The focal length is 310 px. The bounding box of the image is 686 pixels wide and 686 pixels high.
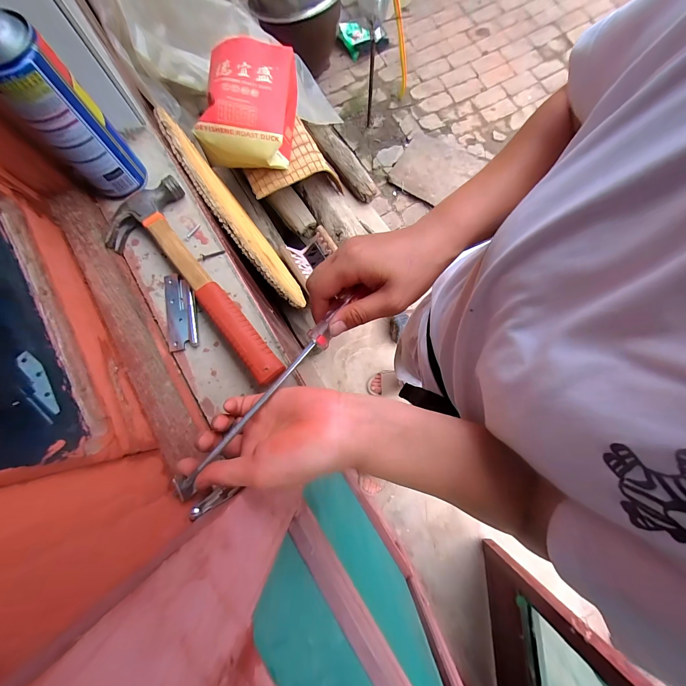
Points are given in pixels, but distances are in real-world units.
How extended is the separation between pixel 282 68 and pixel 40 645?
1.31 m

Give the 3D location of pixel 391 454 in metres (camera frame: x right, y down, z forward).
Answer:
(0.037, 0.085, 0.232)

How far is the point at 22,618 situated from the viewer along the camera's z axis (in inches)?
4.45

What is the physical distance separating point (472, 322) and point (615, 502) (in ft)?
0.49

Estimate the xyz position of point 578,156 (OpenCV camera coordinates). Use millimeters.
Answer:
(149, -118, 193)

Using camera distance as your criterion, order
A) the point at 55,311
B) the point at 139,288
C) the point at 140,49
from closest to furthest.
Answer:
the point at 55,311 < the point at 139,288 < the point at 140,49

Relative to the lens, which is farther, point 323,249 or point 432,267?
point 323,249

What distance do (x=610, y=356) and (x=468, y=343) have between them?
0.12 m

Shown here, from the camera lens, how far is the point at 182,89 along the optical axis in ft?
4.07

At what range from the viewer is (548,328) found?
0.632 feet

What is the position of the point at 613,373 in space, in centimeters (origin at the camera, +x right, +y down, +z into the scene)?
(13.9, 1.6, 15.7)

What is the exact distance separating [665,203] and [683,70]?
6.7 centimetres

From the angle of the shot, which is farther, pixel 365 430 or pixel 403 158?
pixel 403 158

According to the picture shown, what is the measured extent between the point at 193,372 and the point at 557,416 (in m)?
0.34

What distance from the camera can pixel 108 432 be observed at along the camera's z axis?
0.26 meters

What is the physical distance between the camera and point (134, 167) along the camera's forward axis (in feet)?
1.27

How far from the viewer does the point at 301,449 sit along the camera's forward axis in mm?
206

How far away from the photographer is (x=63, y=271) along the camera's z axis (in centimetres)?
32.7

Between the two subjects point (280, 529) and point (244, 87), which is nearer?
point (280, 529)

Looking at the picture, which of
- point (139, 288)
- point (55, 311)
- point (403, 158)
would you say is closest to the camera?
point (55, 311)

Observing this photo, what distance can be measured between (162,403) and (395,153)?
2331 mm

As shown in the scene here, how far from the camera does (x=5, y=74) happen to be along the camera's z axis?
0.843ft

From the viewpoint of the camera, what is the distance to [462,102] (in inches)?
87.85
